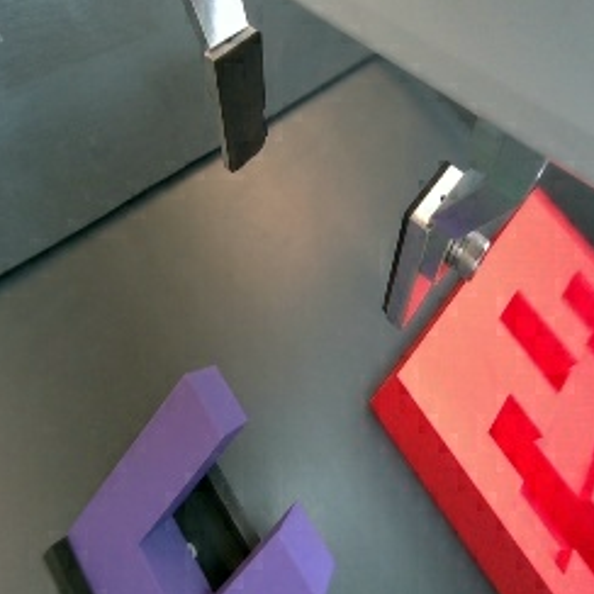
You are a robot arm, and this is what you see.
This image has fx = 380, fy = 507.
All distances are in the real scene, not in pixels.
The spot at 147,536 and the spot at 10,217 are 196 mm apart.
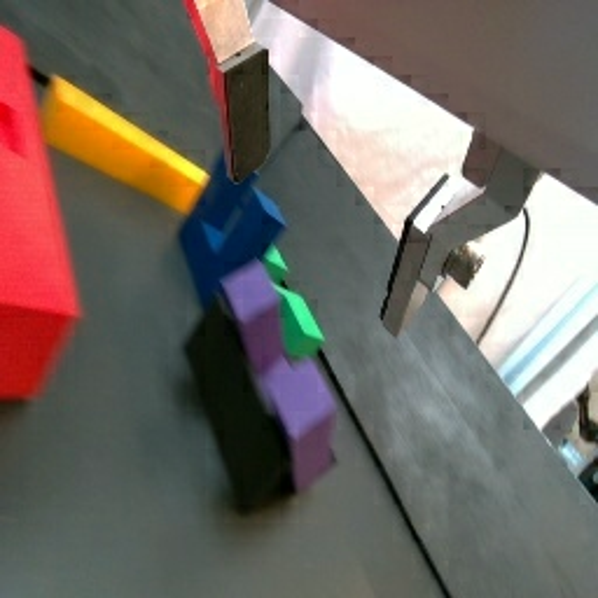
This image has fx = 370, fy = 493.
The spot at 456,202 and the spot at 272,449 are 183 mm apart.
